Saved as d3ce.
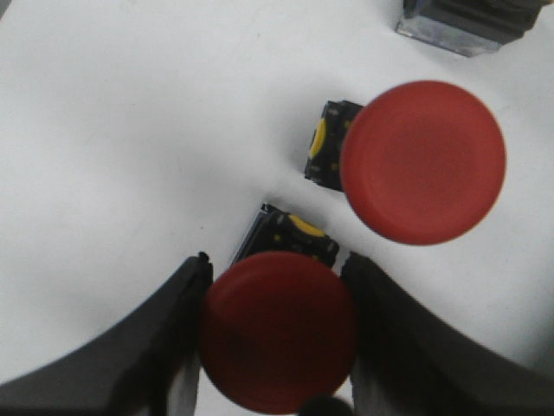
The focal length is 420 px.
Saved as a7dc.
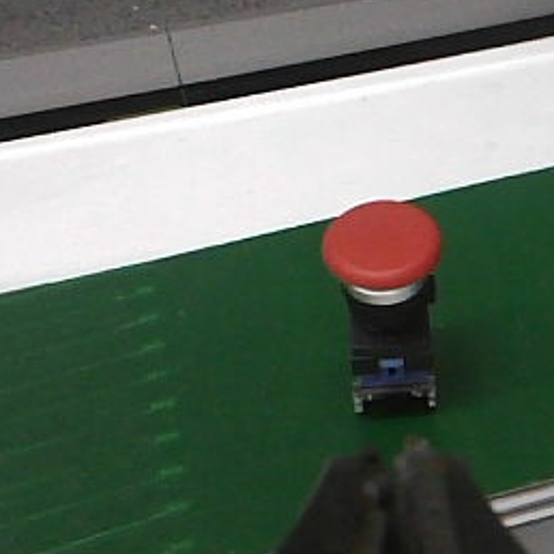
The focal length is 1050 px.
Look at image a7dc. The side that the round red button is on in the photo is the right.
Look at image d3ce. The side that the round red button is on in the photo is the right.
